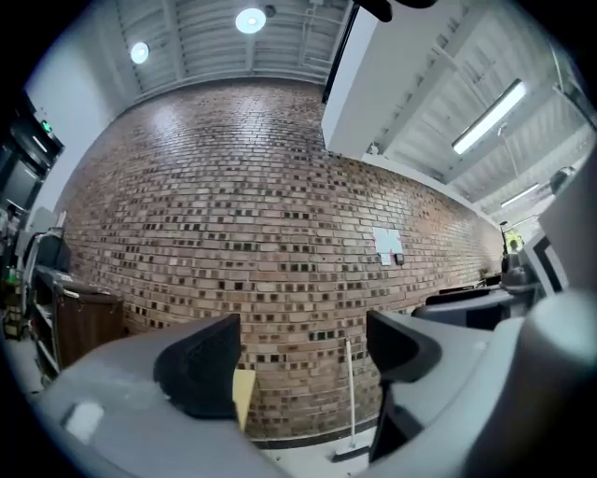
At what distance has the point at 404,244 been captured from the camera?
1.076 metres

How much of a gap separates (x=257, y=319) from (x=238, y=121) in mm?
1921

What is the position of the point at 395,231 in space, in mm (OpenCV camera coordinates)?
(815, -111, 1096)

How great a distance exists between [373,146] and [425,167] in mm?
1163

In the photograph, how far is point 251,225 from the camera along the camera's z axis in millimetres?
886

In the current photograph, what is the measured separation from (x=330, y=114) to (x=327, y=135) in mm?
230

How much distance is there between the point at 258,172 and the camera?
3.365 ft

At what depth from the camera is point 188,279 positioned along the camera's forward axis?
2.331 ft

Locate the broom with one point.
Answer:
(351,396)

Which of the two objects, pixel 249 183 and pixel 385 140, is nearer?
pixel 249 183

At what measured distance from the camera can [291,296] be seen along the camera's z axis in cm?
79.8

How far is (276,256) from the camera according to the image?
0.855 metres

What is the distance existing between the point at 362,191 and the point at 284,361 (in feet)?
4.557

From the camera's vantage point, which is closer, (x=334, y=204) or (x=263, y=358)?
(x=263, y=358)

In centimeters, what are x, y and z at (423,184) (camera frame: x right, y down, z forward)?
(163.1, -79.8, 146.3)

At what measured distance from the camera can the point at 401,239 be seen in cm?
108.4

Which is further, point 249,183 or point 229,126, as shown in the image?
point 229,126

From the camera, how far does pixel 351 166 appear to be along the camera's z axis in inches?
48.59
